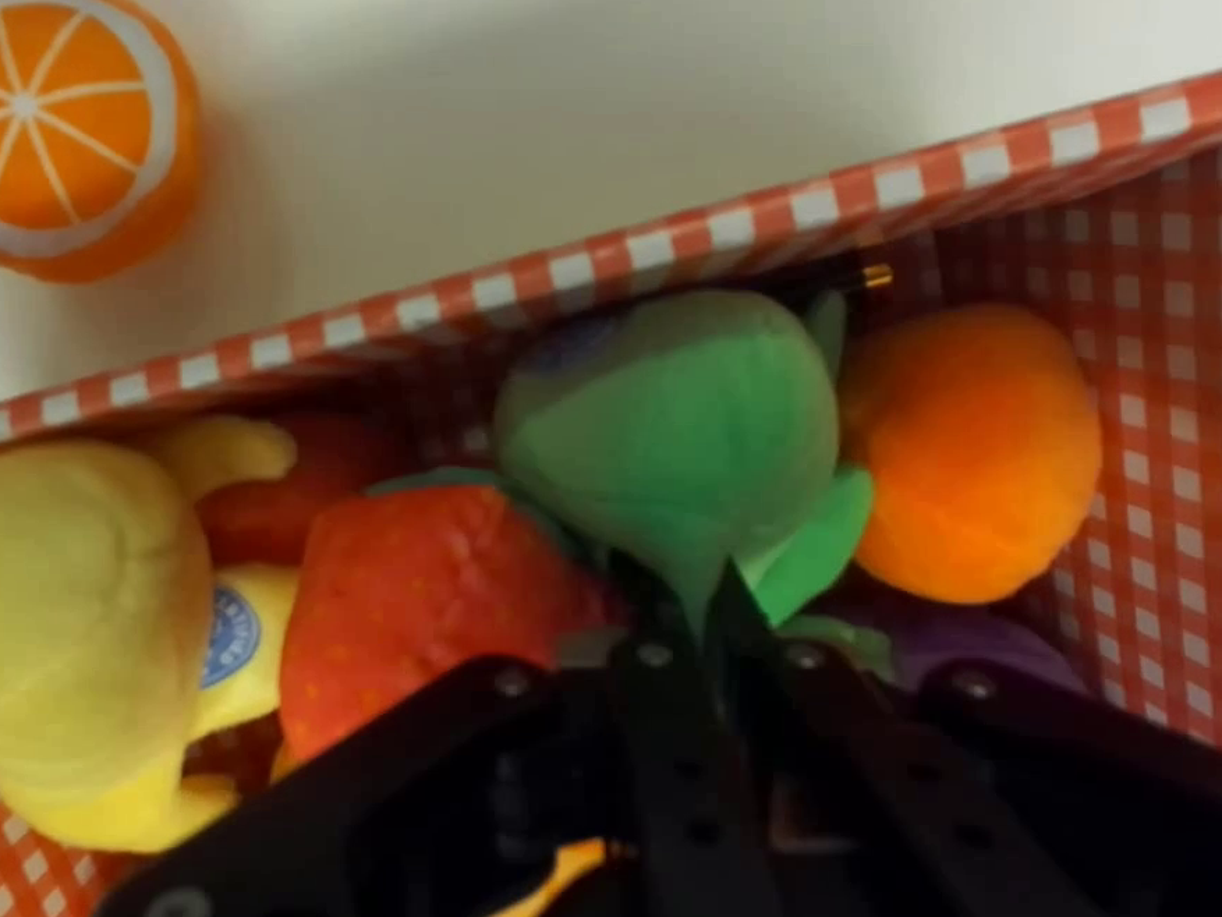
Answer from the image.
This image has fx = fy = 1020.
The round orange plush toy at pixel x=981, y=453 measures 4.2 cm across.
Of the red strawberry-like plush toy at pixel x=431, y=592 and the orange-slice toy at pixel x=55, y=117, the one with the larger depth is the orange-slice toy.
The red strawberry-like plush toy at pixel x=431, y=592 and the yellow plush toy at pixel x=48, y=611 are 5.5 cm apart.
